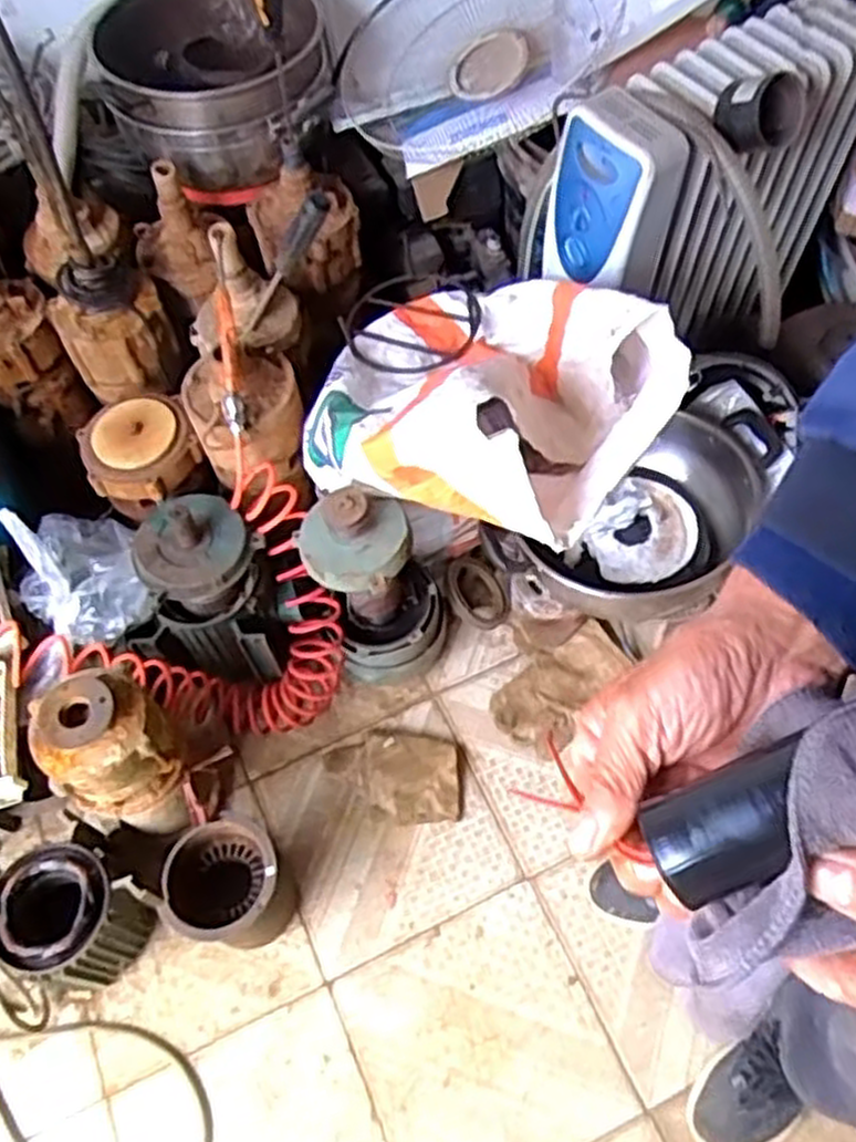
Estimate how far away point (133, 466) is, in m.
1.195
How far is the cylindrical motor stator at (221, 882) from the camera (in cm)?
113.3
